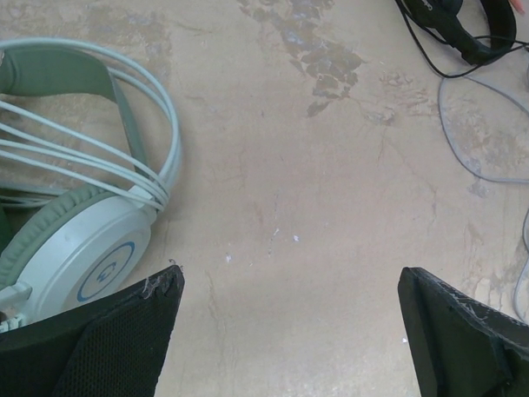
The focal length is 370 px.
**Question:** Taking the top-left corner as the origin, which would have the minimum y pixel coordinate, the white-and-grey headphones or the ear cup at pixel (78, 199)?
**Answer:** the ear cup

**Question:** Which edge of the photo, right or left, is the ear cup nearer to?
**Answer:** left

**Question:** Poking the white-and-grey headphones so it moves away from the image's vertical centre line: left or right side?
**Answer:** right

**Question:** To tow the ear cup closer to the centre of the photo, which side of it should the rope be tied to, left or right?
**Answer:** right

